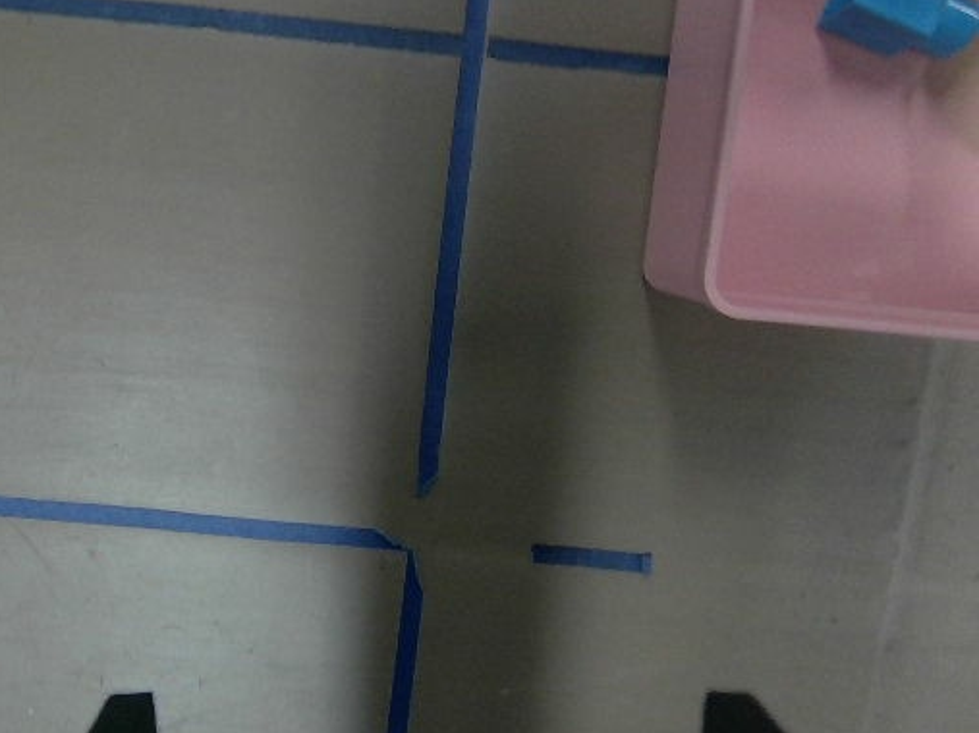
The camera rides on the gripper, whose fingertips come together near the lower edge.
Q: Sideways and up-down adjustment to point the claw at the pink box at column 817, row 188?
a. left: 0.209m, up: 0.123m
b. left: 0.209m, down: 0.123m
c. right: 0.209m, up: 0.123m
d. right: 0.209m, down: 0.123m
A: c
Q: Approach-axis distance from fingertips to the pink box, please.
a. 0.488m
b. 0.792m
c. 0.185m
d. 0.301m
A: d
